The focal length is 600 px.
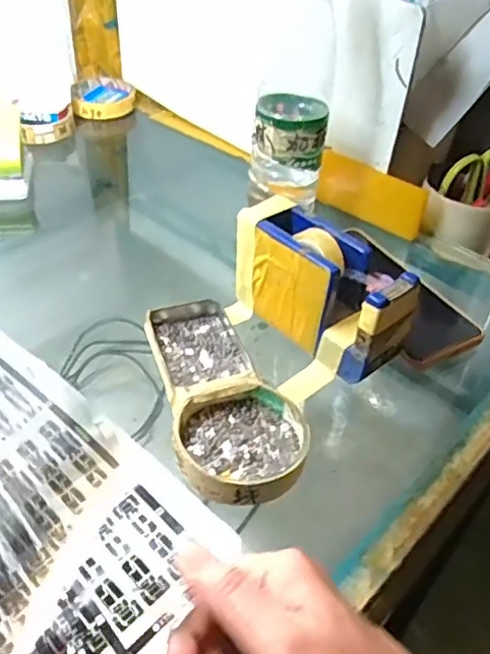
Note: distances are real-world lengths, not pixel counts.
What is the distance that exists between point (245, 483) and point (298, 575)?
0.328ft

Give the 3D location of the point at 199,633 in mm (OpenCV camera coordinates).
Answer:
(-19, 131, 256)

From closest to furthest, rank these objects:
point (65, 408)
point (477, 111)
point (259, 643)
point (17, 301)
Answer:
point (259, 643), point (65, 408), point (477, 111), point (17, 301)

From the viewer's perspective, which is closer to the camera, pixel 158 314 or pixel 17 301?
pixel 158 314

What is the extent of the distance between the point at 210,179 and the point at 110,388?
0.39 m

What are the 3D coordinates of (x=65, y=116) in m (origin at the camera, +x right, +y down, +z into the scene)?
(-0.215, -0.252, 0.714)

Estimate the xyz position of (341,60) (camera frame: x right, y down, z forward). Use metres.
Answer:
(0.088, -0.246, 0.561)

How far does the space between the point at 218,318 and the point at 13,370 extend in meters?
0.16

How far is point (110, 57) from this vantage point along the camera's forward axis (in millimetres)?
803

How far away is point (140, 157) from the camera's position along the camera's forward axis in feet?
3.15

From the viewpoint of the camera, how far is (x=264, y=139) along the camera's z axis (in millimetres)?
523

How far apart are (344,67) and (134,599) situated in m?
0.49

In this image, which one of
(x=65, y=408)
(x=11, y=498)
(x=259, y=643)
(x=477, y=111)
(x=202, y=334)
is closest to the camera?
(x=259, y=643)

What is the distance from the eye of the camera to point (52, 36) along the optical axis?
0.75 metres

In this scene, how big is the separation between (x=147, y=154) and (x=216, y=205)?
167 millimetres

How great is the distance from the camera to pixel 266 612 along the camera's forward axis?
0.23 meters

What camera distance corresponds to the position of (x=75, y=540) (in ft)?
0.89

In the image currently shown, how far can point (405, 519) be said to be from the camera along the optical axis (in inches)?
14.17

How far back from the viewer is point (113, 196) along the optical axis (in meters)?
0.94

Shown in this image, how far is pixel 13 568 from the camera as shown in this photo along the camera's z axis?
266 mm

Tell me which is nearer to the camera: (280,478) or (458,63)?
(280,478)

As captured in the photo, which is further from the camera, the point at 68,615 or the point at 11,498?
the point at 11,498

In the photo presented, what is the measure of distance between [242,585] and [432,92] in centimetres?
50.3
